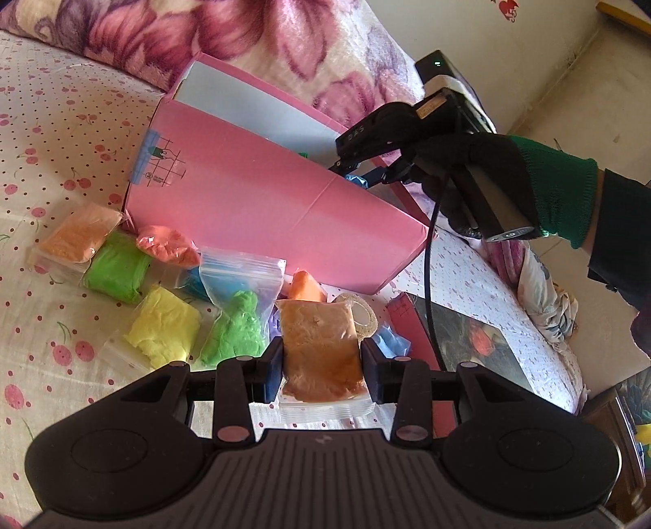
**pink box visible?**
yes

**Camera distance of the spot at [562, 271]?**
40.4 inches

